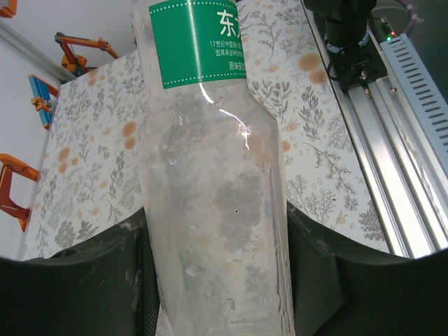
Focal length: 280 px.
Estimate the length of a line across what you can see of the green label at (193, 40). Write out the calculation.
True size ≈ 3.0 cm
Edges: (156, 46), (239, 34)
Size in the image = √((239 − 156)² + (46 − 34)²) = 84 px
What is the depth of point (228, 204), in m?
0.091
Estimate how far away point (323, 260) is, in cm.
7.6
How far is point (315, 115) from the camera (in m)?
0.453
